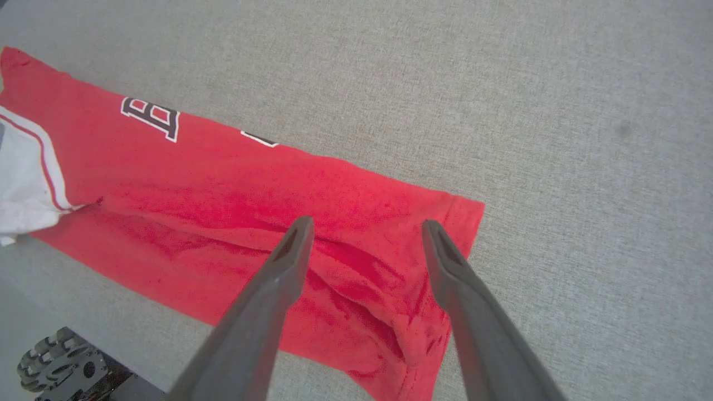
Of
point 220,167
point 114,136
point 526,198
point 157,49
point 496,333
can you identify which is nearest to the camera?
point 496,333

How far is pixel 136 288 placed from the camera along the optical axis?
0.205 meters

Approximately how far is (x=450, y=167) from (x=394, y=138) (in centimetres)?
4.3

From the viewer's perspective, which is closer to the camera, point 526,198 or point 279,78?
point 526,198

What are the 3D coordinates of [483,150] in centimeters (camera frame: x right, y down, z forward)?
(8.5, -3.3, 18.4)

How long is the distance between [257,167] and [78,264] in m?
0.192

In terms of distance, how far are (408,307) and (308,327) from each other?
65 mm

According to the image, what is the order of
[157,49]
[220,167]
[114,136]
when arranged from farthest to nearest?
[157,49], [114,136], [220,167]

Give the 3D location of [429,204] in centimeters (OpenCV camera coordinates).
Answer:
(4.4, 0.3, 16.7)

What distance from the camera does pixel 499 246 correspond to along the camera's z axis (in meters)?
0.167

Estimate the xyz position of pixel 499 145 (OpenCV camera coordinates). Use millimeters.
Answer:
(95, -36, 183)

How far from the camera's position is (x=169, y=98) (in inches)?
9.28

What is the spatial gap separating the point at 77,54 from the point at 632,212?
0.508m

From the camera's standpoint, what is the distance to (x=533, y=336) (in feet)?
0.509

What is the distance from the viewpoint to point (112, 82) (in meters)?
0.254

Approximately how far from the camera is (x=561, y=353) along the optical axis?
0.151 metres

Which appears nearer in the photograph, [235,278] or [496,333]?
[496,333]

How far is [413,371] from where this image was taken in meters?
0.149

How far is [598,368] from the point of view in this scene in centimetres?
14.7

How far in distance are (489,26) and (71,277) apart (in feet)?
1.329

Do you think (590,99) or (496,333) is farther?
(590,99)

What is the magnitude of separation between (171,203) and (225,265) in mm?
61

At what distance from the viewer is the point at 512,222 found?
16.9cm
